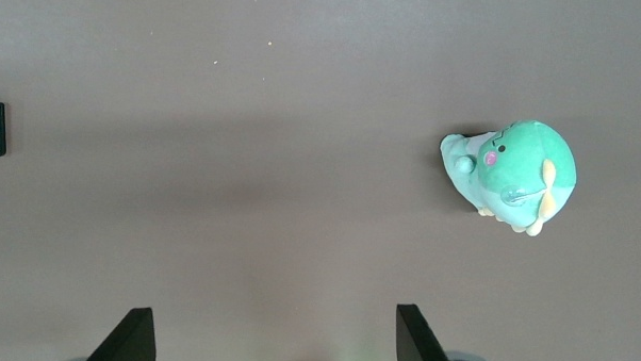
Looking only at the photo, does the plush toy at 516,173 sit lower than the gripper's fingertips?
no
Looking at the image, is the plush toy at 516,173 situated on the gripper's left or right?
right
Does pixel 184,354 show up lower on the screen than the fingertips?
yes
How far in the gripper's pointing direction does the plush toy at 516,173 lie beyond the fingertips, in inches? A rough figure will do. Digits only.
11
